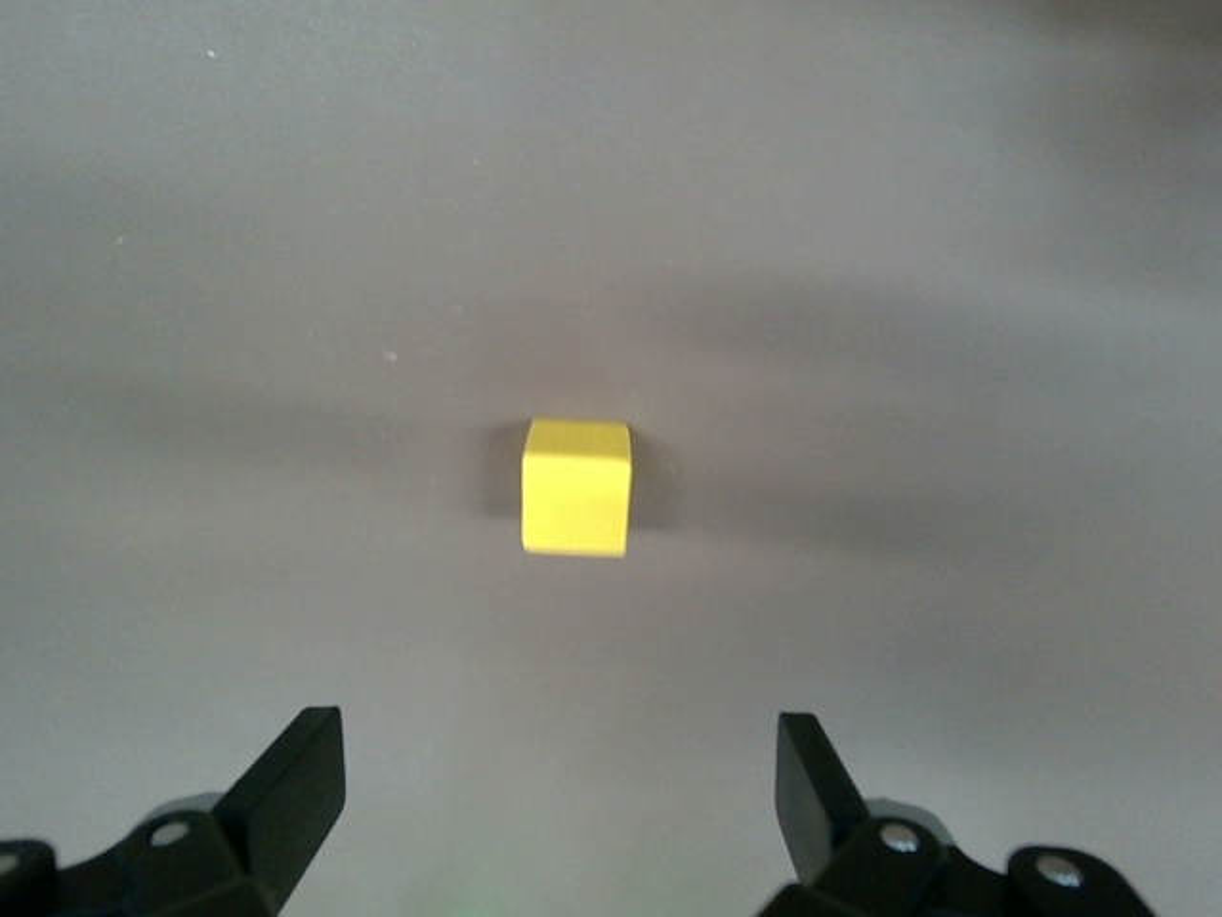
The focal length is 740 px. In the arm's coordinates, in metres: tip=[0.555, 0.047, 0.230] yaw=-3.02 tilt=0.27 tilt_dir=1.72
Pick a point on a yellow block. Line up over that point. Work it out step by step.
Yellow block: pixel (575, 459)
Spot straight below the gripper: (586, 405)
Error right in the picture ≈ -0.004 m
Error up in the picture ≈ -0.010 m
Picture right, in the arm's axes = (cos(yaw), sin(yaw)) = (cos(-3.02), sin(-3.02)) = (-0.993, -0.121)
Picture up, in the arm's axes = (-sin(yaw), cos(yaw)) = (0.121, -0.993)
Move = error right * picture right + error up * picture up = -0.004 * (-0.993, -0.121) + (-0.010) * (0.121, -0.993) = (0.003, 0.010) m
New position = tip + move = (0.555, 0.047) + (0.003, 0.010) = (0.558, 0.057) m
Length of the move = sqrt(0.003^2 + 0.010^2) = 0.010 m
Lined up before the move (within 0.02 m)? 0.010 < 0.02, so yes
